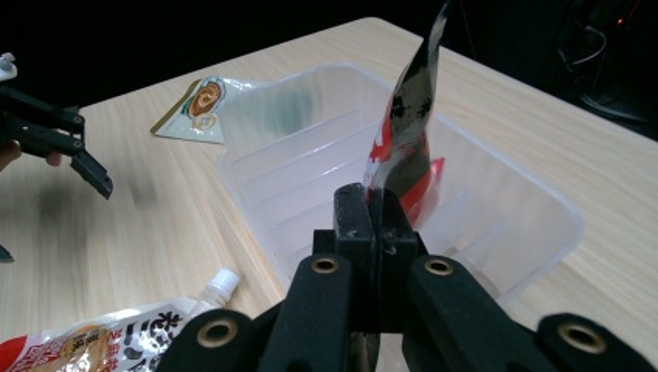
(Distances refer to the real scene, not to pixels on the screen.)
Question: So how far is pixel (x=311, y=296) from pixel (x=219, y=95)?
Answer: 41.3 cm

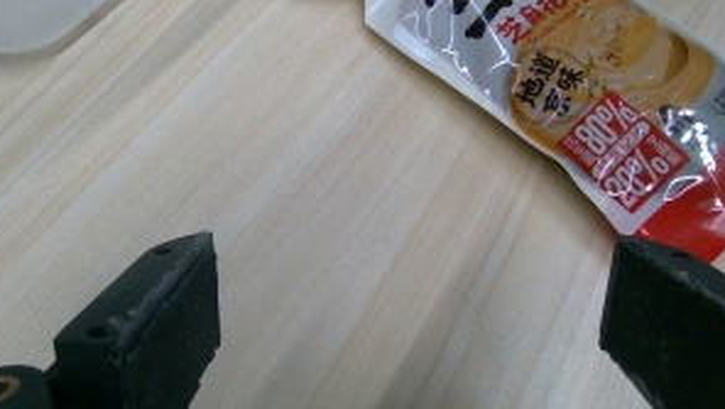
Question: So how far is pixel (x=518, y=74) from the spouted pouch seen at (x=593, y=74)?
Answer: 2.2 cm

